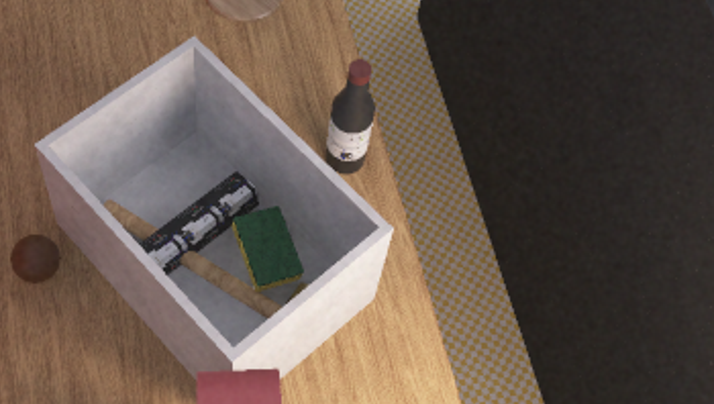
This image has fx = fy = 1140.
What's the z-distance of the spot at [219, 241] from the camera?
About 1.60 m
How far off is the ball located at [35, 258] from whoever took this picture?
About 1.50 m
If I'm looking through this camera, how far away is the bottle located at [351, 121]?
About 1.55 m
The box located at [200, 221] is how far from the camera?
About 1.56 m
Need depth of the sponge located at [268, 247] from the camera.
About 1.55 m
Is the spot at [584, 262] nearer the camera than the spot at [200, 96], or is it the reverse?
The spot at [200, 96]
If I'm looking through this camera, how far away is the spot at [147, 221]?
About 1.61 m
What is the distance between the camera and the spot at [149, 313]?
About 1.48 m
